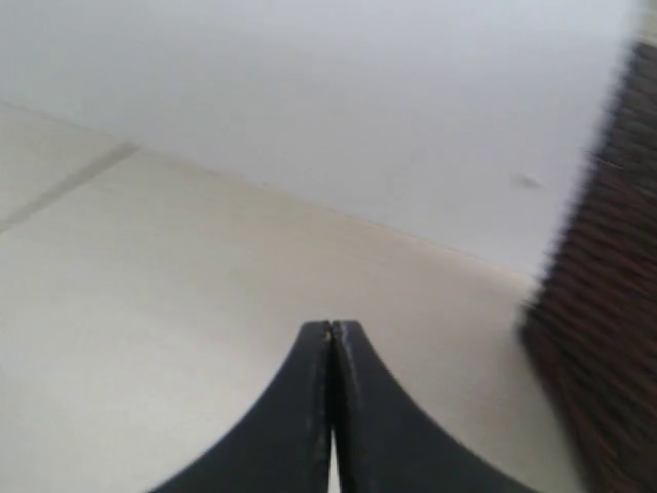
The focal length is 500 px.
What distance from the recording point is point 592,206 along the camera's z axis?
436mm

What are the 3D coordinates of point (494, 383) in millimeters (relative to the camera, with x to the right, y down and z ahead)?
(154, 147, 466)

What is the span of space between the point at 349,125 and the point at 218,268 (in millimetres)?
251

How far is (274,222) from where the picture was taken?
24.31 inches

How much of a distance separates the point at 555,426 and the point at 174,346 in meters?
0.329

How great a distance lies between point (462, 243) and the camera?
674 millimetres

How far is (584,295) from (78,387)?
400mm

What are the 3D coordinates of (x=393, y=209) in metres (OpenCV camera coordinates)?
(0.090, -0.019, 0.672)

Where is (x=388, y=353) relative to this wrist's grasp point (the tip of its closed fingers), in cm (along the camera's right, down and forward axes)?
(5.5, 8.8, 34.5)

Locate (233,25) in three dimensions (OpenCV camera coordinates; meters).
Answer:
(-0.110, -0.235, 0.603)

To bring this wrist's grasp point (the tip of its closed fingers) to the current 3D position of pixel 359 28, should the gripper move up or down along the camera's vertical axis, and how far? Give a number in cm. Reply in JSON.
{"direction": "up", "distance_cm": 25.5}

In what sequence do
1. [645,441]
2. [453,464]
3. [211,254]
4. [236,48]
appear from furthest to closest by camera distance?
[236,48] → [211,254] → [645,441] → [453,464]

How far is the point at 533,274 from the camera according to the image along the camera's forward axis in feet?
2.208

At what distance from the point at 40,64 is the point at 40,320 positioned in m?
0.428

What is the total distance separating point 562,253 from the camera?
47.2 centimetres

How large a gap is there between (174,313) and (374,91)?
1.144ft

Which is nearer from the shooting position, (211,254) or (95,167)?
(211,254)

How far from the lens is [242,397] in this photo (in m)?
0.380

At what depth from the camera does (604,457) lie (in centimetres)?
37.3

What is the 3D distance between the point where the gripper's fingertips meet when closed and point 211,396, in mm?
285

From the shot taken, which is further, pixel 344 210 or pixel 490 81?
pixel 344 210

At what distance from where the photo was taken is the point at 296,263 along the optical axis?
1.807 ft

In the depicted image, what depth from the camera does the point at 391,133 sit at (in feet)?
2.060

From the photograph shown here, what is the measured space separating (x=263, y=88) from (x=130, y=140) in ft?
0.688

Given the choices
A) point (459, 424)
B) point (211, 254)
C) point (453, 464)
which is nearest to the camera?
point (453, 464)

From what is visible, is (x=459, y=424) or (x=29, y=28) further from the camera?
(x=29, y=28)

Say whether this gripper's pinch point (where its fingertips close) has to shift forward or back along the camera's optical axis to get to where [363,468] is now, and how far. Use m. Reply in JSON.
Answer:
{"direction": "back", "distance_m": 0.057}
